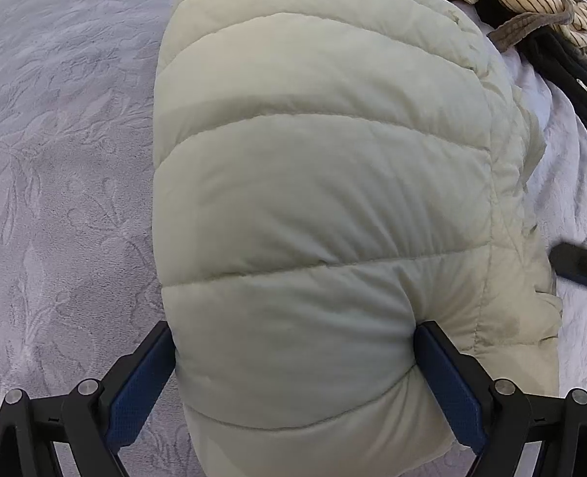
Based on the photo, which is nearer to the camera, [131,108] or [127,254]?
[127,254]

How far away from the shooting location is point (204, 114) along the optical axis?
90 millimetres

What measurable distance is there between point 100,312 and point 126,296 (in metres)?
0.019

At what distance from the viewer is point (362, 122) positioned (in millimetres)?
93

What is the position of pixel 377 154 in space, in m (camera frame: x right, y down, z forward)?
(0.027, -0.028, 0.094)

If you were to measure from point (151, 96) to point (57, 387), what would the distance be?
199 millimetres

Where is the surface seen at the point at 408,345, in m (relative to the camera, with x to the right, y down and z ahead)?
(0.045, 0.042, 0.108)

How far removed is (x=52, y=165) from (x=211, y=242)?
0.157 meters

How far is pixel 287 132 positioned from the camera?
0.280 ft

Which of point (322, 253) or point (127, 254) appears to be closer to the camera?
point (322, 253)

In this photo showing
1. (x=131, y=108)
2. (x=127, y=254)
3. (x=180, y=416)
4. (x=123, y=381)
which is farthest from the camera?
(x=131, y=108)

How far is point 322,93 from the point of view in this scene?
89 mm

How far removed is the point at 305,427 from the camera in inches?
3.52

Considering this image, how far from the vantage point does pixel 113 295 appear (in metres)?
0.142

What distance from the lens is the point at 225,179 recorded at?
8.6 centimetres

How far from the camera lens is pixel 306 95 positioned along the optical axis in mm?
87

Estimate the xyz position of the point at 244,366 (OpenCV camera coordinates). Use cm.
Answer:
(-1.5, 4.0, 8.7)

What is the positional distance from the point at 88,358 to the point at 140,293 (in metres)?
0.050

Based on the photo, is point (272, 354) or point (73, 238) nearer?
point (272, 354)

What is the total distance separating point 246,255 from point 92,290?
0.115 meters

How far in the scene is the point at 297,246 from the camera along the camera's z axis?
86 mm

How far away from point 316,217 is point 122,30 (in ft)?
0.892

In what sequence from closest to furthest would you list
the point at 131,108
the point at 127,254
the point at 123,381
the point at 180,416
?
the point at 123,381
the point at 180,416
the point at 127,254
the point at 131,108
